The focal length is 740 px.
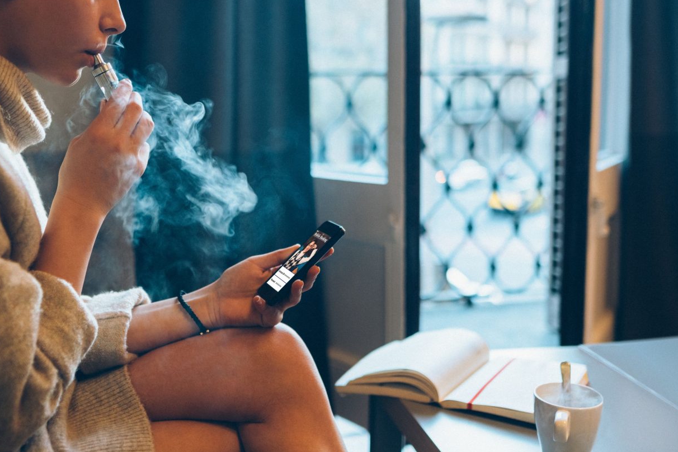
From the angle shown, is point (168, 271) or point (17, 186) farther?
point (168, 271)

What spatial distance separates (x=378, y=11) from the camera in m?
2.33

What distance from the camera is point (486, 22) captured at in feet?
14.6

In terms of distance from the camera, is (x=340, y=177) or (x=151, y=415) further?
(x=340, y=177)

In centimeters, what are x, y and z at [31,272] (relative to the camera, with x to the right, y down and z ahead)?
(-35, 5, 84)

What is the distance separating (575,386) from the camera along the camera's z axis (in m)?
1.03

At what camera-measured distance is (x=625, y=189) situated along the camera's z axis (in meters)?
2.57

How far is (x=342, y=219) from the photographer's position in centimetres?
233

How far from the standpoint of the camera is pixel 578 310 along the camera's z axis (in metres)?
2.50

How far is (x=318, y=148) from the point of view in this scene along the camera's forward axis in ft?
9.87

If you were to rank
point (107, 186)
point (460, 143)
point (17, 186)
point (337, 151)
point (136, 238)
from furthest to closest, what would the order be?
1. point (460, 143)
2. point (337, 151)
3. point (136, 238)
4. point (107, 186)
5. point (17, 186)

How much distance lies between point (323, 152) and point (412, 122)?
0.88 metres

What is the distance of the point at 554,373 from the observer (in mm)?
1300

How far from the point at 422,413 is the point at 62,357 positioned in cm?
60

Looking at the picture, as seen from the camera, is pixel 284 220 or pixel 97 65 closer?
pixel 97 65

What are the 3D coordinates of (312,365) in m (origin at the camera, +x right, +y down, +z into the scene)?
(-0.04, 0.20, 1.06)

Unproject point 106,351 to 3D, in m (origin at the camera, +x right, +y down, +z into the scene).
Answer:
(-0.32, 0.17, 1.01)

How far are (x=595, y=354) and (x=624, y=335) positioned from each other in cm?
128

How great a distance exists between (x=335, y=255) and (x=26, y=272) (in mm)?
1633

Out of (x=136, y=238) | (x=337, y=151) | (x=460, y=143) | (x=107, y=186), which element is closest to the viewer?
(x=107, y=186)

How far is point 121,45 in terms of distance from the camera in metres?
1.82

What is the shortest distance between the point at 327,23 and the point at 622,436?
1.65 meters

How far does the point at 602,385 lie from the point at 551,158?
1.53 m
